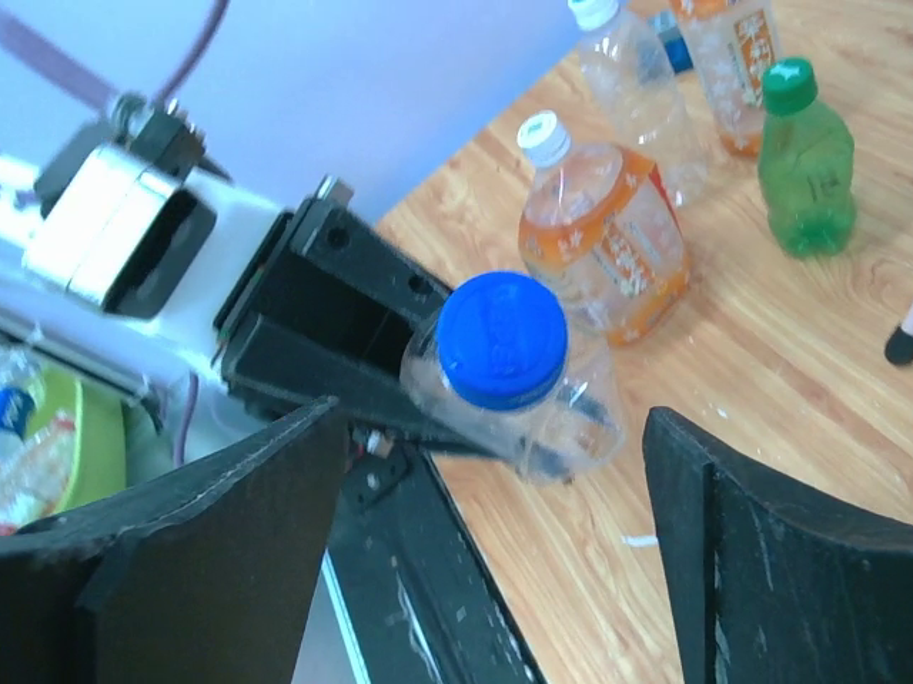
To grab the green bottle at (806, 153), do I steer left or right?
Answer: Right.
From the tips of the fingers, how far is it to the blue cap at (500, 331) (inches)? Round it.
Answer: Roughly 1 inch.
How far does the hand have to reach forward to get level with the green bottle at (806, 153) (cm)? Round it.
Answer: Roughly 26 centimetres.
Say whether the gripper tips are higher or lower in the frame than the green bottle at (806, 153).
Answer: The gripper tips are lower in the frame.
